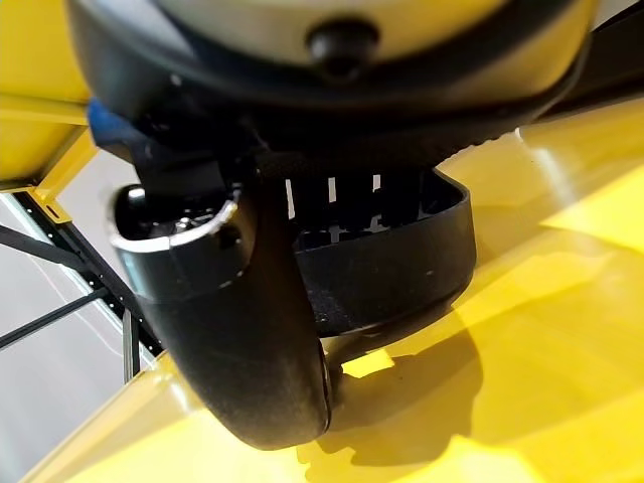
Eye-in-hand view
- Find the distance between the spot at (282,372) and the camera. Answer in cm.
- The estimated depth of the spot at (282,372) from the camera is 6.5 centimetres.
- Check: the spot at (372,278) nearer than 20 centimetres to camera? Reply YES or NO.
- YES
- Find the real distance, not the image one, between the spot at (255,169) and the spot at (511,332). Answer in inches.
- The estimated distance from the spot at (511,332) to the spot at (255,169) is 3.2 inches.
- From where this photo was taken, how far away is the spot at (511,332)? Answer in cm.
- From the lens, the spot at (511,332) is about 8.5 centimetres away.
